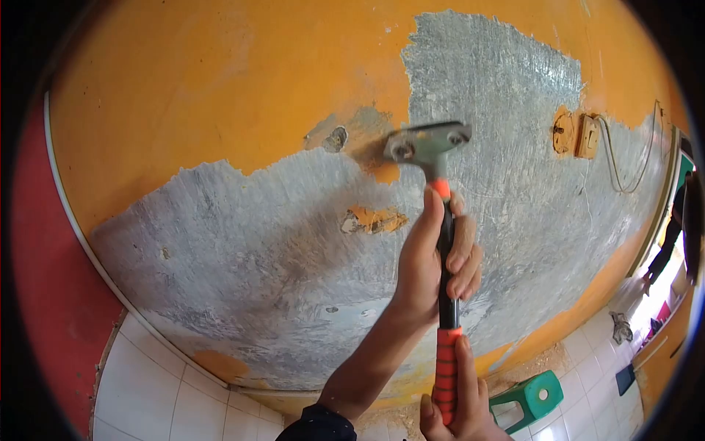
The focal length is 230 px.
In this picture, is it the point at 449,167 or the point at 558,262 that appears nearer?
the point at 449,167

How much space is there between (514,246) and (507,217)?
87 millimetres

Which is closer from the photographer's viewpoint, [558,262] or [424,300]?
[424,300]

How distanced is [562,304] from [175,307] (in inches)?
51.99

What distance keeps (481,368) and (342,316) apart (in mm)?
968

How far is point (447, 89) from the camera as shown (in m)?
0.196

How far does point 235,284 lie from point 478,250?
355 mm

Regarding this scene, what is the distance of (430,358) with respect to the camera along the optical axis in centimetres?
62.3

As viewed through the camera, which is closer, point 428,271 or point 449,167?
point 428,271

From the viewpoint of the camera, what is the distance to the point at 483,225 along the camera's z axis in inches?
12.24

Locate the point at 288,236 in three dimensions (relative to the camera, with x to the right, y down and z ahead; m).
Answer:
(-0.089, 0.011, 0.287)

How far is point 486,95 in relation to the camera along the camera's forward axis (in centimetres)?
19.8

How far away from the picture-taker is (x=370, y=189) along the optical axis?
0.858 ft

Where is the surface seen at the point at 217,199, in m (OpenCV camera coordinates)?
(-0.175, -0.036, 0.245)

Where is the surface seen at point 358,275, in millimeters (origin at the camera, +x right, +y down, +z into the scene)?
(2, 73, 341)

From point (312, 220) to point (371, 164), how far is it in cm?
9.9

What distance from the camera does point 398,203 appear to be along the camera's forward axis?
0.902 feet

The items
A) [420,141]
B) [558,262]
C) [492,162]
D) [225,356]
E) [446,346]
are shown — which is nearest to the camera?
[446,346]

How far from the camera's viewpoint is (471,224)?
7.21 inches

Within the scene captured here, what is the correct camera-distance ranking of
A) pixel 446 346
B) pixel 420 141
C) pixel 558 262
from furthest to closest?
1. pixel 558 262
2. pixel 420 141
3. pixel 446 346

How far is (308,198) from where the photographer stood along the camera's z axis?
0.259 m

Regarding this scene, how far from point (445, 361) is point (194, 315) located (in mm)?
501

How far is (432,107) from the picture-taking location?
0.209 m
